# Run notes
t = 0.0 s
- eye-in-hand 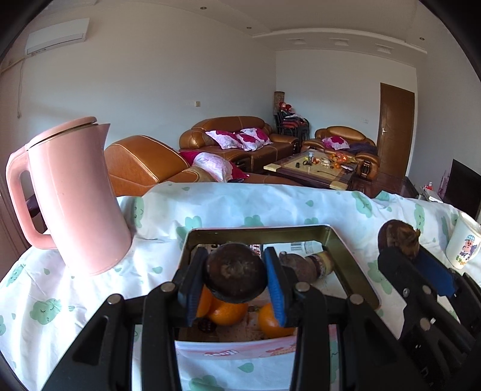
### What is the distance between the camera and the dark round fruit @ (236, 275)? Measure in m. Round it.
roughly 0.1 meters

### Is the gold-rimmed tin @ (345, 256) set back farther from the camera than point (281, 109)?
no

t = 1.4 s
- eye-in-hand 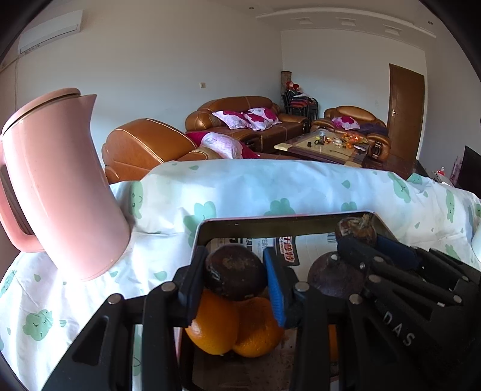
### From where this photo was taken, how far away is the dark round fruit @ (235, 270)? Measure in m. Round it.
roughly 0.1 meters

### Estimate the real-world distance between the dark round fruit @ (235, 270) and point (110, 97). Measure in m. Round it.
roughly 2.3 meters

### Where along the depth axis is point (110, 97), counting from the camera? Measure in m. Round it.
roughly 1.4 meters

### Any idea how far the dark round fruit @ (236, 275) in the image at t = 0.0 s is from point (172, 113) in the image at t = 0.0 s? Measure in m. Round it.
roughly 2.7 meters

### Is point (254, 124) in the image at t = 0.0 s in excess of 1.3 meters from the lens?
yes

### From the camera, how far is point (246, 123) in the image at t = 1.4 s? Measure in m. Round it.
roughly 2.2 meters

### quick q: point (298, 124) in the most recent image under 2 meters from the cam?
no

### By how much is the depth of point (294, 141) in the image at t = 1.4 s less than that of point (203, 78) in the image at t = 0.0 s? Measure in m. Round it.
0.7 meters

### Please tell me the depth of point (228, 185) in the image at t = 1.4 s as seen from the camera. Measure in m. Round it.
roughly 0.2 meters

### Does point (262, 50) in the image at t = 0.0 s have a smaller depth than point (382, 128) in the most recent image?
no

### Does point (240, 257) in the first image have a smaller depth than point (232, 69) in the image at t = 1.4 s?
yes

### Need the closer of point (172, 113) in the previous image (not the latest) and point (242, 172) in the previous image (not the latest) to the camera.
point (242, 172) in the previous image (not the latest)

